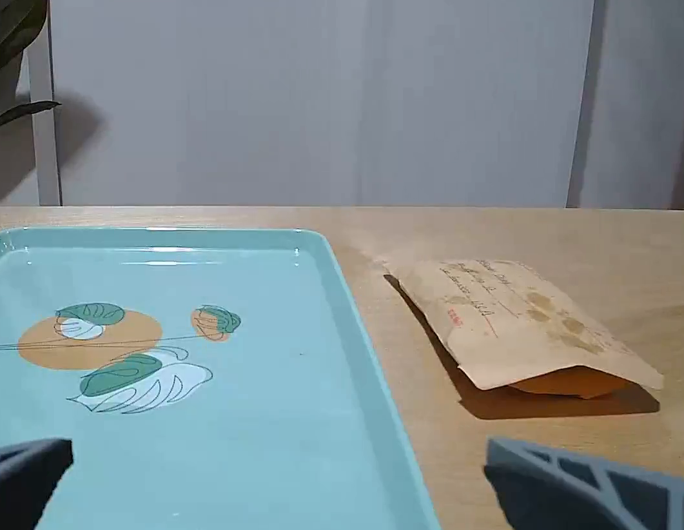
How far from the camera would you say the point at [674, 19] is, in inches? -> Roughly 68.5 inches from the viewpoint.
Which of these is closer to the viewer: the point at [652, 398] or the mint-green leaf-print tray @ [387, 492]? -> The mint-green leaf-print tray @ [387, 492].
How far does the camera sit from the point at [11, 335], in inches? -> The camera is 11.9 inches from the point at [11, 335].
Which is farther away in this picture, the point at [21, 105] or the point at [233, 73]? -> The point at [233, 73] lies farther out.
